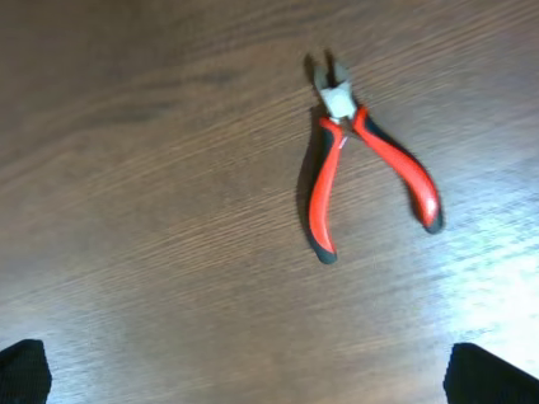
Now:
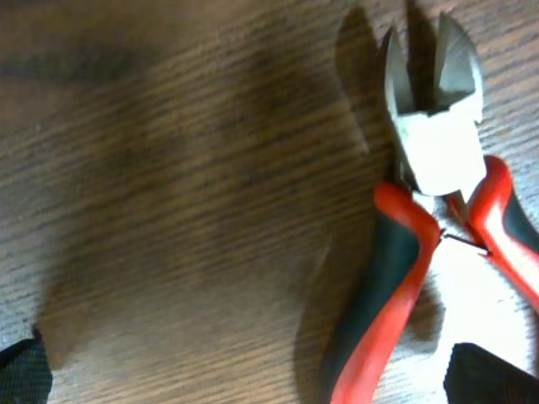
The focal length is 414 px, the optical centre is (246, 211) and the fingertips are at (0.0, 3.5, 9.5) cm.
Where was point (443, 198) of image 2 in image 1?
[342, 119]
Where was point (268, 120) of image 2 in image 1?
[281, 93]
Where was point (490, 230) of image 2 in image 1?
[360, 129]
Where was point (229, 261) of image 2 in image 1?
[268, 150]
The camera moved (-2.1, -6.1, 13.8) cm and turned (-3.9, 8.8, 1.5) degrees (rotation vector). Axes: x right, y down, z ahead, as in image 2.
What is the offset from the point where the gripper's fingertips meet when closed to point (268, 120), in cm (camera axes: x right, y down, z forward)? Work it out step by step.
Same point in image 1: (281, 93)
Lens distortion: too large to triangulate
Depth ≈ 7.8 cm
Right of the camera = (x - centre x) × depth / focal length = (268 - 246) × 7.8 / 414 = 0.4 cm
Down from the camera = (y - centre y) × depth / focal length = (120 - 211) × 7.8 / 414 = -1.7 cm
Offset = (right, down, depth) - fingertips = (0.4, -1.7, 7.8) - (0.0, 3.5, 9.5) = (0.4, -5.2, -1.7) cm
Would closing now pinch that exact spot? no
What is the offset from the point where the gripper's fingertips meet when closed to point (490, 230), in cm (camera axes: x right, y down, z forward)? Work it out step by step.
Same point in image 1: (360, 129)
Lens distortion: small
Corrected for the turn = (360, 129) rotated by (3.9, -8.8, -1.5) degrees = (293, 100)
Parallax in x = 293 - 490 = -197 px
Pixels from centre = 293 - 246 = 47 px
Depth = (focal length × move right - pixels from centre × move ahead) / parallax = (414 × (-2.1) - 47 × 13.8) / (-197) = (-869.4 - 648.6) / (-197) = -1518 / (-197) = 7.7 cm
Right of the camera = (x - centre x) × depth / focal length = (490 - 246) × 7.7 / 414 = 4.5 cm
Down from the camera = (y - centre y) × depth / focal length = (230 - 211) × 7.7 / 414 = 0.4 cm
Offset = (right, down, depth) - fingertips = (4.5, 0.4, 7.7) - (0.0, 3.5, 9.5) = (4.5, -3.1, -1.8) cm
Would closing now pinch that exact spot? no
